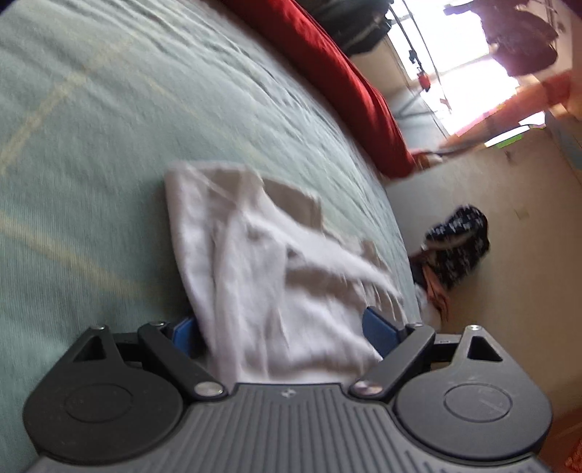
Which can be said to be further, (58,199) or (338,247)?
(338,247)

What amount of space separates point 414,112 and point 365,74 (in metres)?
0.647

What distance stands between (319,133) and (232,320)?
1.407 ft

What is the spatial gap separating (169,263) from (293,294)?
0.307 feet

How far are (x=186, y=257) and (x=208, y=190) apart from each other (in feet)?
0.169

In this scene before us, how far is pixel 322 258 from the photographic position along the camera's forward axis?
0.796 ft

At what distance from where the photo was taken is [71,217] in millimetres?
92

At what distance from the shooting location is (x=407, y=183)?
2.057 meters

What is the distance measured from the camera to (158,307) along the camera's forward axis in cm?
11.7

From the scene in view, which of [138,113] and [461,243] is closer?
[138,113]

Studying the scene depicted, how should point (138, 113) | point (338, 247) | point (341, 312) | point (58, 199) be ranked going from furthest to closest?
1. point (338, 247)
2. point (341, 312)
3. point (138, 113)
4. point (58, 199)

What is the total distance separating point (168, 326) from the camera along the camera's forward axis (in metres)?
0.095

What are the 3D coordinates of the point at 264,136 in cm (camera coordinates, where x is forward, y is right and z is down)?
(28.0, -2.6, -11.9)

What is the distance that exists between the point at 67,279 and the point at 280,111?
0.356 m

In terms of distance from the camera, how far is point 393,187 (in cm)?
213.9

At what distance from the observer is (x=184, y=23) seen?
23.6cm

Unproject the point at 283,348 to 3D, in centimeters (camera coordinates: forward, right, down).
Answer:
(15.6, -0.3, 6.3)

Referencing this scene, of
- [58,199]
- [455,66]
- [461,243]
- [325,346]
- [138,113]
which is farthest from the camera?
[455,66]

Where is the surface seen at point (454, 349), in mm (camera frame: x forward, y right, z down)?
(80, 61, 38)

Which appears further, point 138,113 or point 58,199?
point 138,113

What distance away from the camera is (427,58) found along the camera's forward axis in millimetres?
2002

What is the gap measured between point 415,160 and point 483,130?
2.243 ft

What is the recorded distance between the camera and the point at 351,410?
0.172 feet
